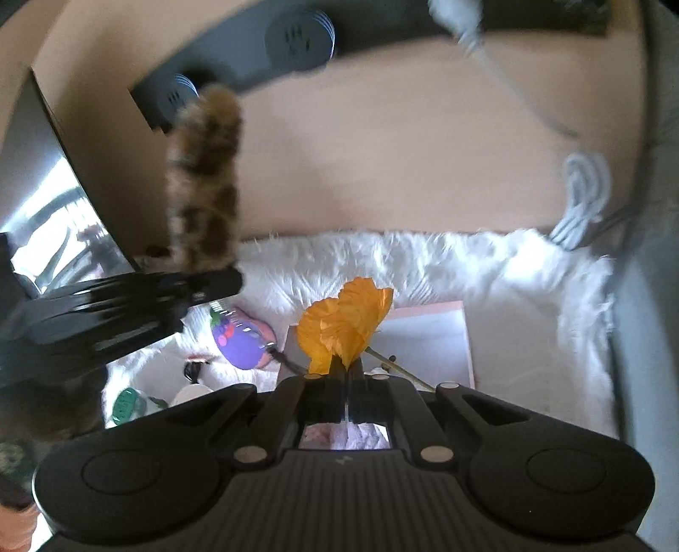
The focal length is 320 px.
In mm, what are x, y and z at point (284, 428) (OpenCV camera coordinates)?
(-14, 30, 66)

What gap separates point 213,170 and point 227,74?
15.9 centimetres

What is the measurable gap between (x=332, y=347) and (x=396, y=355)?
0.24m

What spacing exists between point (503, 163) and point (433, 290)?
168 mm

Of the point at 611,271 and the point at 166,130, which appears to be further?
the point at 166,130

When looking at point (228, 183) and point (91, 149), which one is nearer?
point (228, 183)

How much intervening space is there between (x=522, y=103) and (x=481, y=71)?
0.150 feet

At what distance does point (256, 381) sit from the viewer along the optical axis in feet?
1.33

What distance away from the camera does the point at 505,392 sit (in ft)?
0.93

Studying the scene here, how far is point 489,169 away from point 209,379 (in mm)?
457

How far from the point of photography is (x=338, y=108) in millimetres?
266

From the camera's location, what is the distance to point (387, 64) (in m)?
0.22

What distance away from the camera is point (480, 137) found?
0.25 metres

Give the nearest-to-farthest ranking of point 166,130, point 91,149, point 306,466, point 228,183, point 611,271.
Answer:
point 306,466
point 228,183
point 611,271
point 166,130
point 91,149

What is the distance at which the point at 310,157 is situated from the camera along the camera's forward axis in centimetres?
31.9

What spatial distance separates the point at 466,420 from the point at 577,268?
0.32m

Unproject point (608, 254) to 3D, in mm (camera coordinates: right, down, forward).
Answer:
(292, -43, 265)

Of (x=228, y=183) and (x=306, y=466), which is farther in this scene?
(x=228, y=183)

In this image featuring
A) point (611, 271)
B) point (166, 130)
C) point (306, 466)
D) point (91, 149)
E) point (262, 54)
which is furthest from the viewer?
point (91, 149)

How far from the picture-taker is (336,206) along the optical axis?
1.202 feet

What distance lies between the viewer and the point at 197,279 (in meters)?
0.19

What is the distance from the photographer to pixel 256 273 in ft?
1.33

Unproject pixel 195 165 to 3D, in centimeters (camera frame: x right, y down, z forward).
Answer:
(-8.8, -7.4, 16.0)
